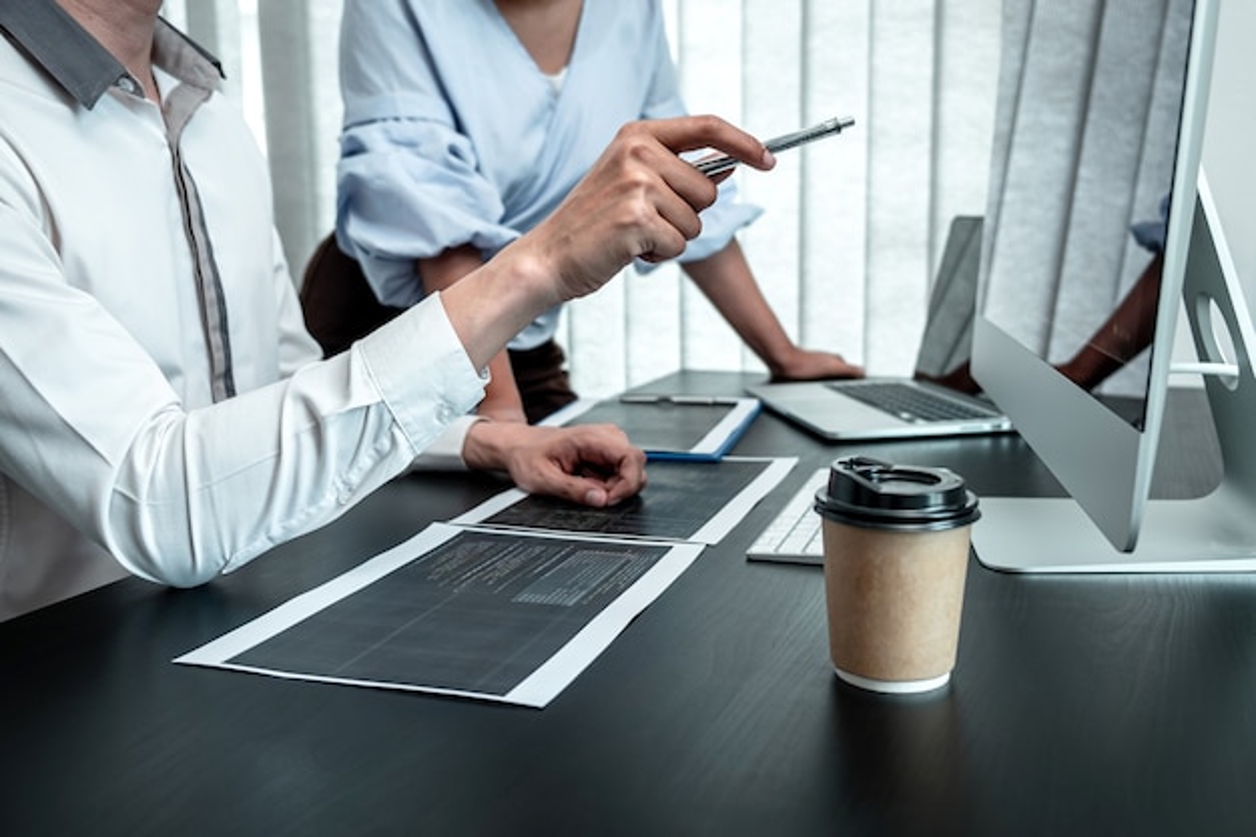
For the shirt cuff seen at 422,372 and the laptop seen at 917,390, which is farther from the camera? laptop
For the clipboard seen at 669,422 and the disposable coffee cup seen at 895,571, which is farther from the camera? clipboard
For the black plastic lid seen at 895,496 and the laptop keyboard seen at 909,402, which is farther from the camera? laptop keyboard
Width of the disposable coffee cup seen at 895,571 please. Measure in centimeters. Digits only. 8.5
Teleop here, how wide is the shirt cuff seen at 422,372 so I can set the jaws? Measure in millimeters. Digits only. 69
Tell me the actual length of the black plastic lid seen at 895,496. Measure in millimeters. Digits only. 94
